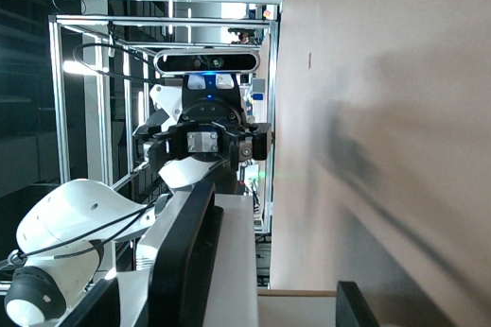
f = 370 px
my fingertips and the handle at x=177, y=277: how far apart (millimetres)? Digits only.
24
